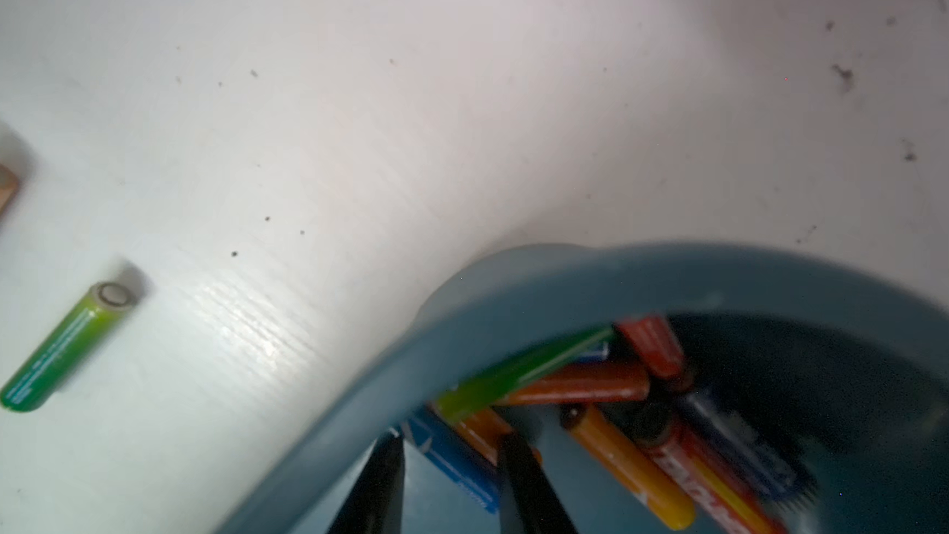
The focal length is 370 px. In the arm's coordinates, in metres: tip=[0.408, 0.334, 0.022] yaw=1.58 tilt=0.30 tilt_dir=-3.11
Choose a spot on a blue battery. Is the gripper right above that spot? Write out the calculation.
Blue battery: pixel (457, 466)
Spot straight below the gripper: (444, 441)
Error right in the picture ≈ 0.003 m
Error up in the picture ≈ -0.007 m
Picture right, in the arm's axes = (cos(yaw), sin(yaw)) = (cos(1.58), sin(1.58)) = (-0.009, 1.000)
Picture up, in the arm's axes = (-sin(yaw), cos(yaw)) = (-1.000, -0.009)
Move = error right × picture right + error up × picture up = 0.003 × (-0.009, 1.000) + (-0.007) × (-1.000, -0.009) = (0.007, 0.003) m
Target = tip + move = (0.408, 0.334) + (0.007, 0.003) = (0.415, 0.337) m
Length of the move = √(0.007² + 0.003²) = 0.008 m
Lined up (within 0.02 m)? 0.008 < 0.02, so yes
